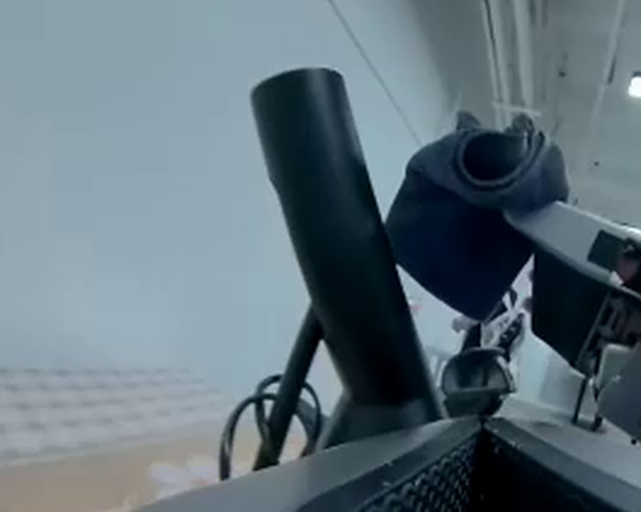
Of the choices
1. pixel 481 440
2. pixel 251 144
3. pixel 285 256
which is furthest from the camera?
pixel 285 256

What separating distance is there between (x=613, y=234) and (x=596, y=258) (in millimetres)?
17

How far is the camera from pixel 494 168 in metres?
0.189

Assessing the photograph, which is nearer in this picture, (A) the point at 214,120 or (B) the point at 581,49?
(A) the point at 214,120

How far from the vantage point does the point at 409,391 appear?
0.161m

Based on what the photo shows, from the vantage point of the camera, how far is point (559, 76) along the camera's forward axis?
2.852 m

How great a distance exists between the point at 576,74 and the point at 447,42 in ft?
5.339

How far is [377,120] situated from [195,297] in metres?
1.243

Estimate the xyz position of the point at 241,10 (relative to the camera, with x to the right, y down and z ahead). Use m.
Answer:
(-0.296, -0.740, 1.075)

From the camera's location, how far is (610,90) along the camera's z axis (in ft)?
8.384

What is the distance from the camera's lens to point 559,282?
0.195 m

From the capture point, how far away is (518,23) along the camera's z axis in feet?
5.209

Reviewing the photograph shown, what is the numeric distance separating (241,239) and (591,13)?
296.7 centimetres

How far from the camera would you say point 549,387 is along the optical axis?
168.58 inches

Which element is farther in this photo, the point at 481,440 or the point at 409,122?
the point at 409,122

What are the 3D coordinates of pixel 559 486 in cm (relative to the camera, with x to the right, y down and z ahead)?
(4.9, 5.6, 6.4)

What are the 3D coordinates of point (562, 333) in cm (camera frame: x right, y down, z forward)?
(15.4, 5.5, 20.2)

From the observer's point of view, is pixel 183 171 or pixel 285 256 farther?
pixel 285 256

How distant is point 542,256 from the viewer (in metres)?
0.199

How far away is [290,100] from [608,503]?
169mm

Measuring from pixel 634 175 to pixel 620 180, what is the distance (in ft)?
0.756

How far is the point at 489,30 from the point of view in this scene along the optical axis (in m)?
1.749

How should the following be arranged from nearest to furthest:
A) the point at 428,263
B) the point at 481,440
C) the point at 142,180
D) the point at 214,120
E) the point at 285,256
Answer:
the point at 481,440 < the point at 428,263 < the point at 142,180 < the point at 214,120 < the point at 285,256
